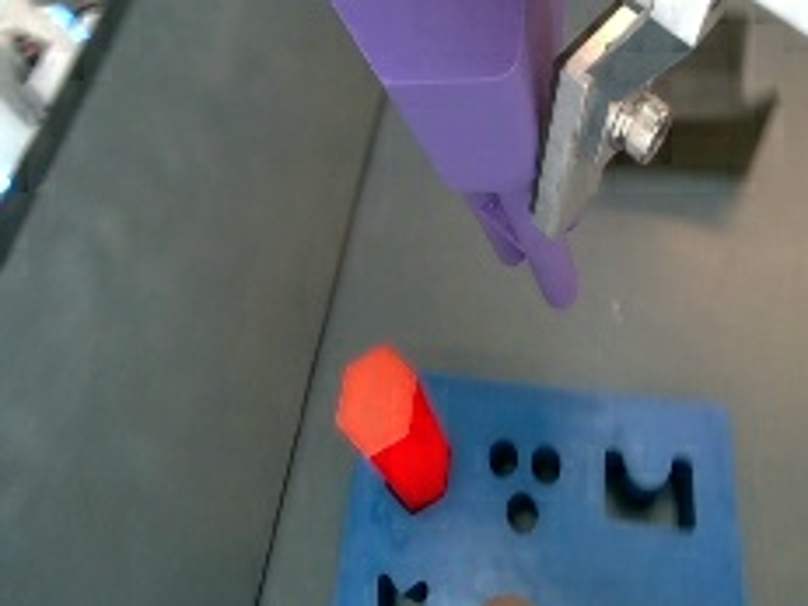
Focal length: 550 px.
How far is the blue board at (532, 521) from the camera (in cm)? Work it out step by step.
Real size ≈ 22.9 cm
Edge pixels: (348, 521), (736, 521)
Size in the image = 736 − 348 = 388 px
Distance = focal length × real size / size in the image = 550 × 22.9 / 388 = 32.5 cm
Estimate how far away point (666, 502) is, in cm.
35.8
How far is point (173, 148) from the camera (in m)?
0.40
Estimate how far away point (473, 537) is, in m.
0.33
